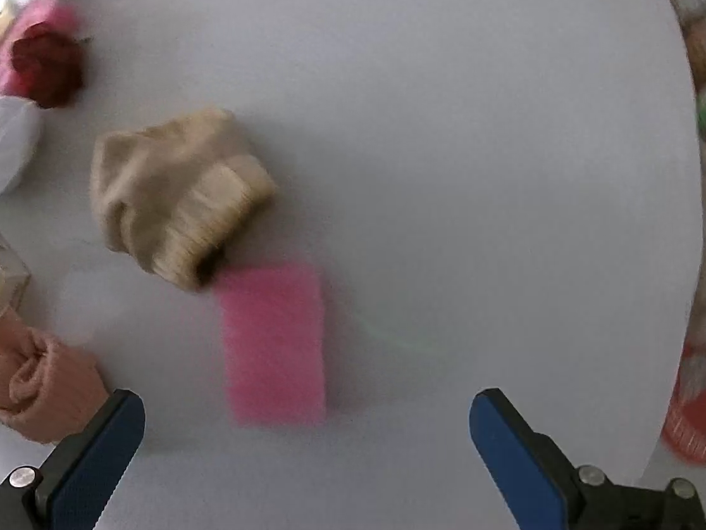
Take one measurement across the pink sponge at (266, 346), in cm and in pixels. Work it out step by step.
Physical span ≈ 4.4 cm
Endpoints: (223, 351), (323, 340)
Span in pixels = sqrt((323 - 223)^2 + (351 - 340)^2) = 101 px
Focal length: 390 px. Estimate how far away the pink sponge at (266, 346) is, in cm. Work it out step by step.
Distance = focal length * physical span / span in pixels = 390 * 4.4 / 101 = 17.0 cm
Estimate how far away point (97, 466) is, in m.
0.074
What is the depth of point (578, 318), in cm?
15.7
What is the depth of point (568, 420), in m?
0.161
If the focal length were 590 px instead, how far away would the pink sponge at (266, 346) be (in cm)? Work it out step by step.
Distance = focal length * physical span / span in pixels = 590 * 4.4 / 101 = 25.7 cm
